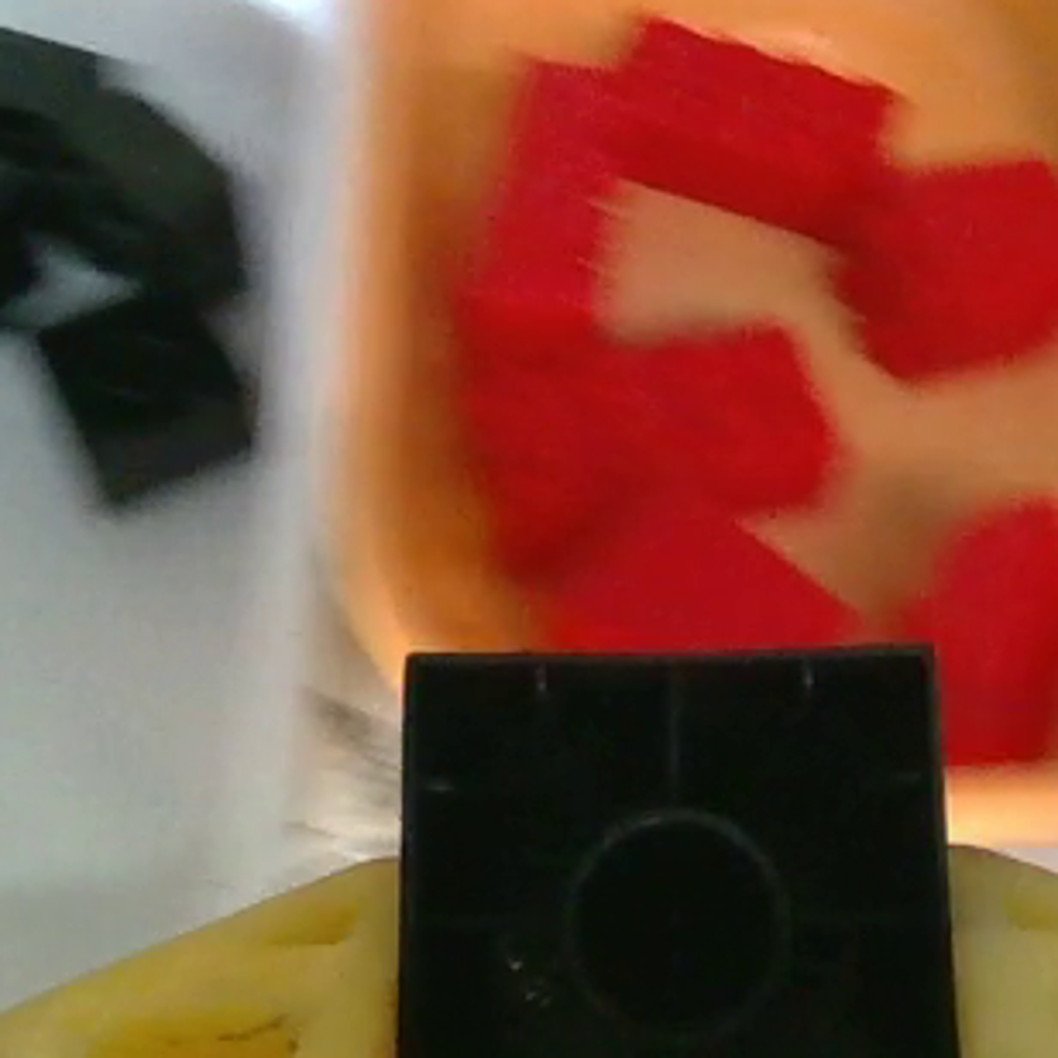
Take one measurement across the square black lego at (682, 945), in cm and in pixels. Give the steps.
True size ≈ 2.9 cm
Edge pixels: (403, 949), (949, 942)
Size in the image = √((949 - 403)² + (949 - 942)²) = 546 px
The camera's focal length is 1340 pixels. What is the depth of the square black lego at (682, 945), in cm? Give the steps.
Depth = focal length · true size / size in the image = 1340 · 2.9 / 546 = 7.1 cm
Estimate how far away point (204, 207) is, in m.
0.24
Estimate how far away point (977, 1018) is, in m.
0.07
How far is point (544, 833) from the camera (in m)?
0.07
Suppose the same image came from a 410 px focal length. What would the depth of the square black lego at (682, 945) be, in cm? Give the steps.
Depth = focal length · true size / size in the image = 410 · 2.9 / 546 = 2.2 cm
